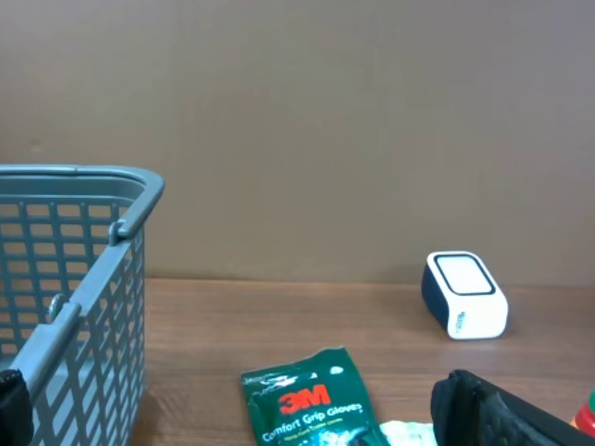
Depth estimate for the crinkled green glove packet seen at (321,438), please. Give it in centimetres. 43.6 cm
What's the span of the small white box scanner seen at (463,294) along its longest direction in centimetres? 14.5 cm
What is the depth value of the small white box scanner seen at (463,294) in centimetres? 62.4 cm
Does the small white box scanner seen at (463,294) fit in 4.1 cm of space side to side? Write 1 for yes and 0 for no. 0
